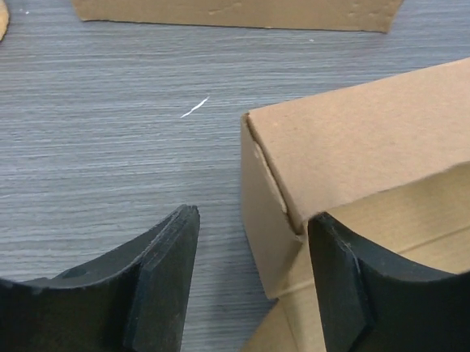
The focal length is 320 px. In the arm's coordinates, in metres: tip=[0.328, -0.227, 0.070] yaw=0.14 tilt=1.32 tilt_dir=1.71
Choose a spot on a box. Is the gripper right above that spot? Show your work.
Box: pixel (321, 6)
Spot straight below the gripper: (252, 217)
Gap right in the picture ≈ 0.052 m
Gap up in the picture ≈ 0.177 m
Picture right, in the arm's axes = (cos(yaw), sin(yaw)) = (cos(0.14), sin(0.14)) = (0.990, 0.140)
Picture up, in the arm's axes = (-sin(yaw), cos(yaw)) = (-0.140, 0.990)
Move = gap right × picture right + gap up × picture up = 0.052 × (0.990, 0.140) + 0.177 × (-0.140, 0.990) = (0.027, 0.183) m
New position = tip + move = (0.328, -0.227) + (0.027, 0.183) = (0.355, -0.044) m
Length of the move = √(0.027² + 0.183²) = 0.185 m
Lined up (within 0.02 m)? 0.185 ≥ 0.02, so no
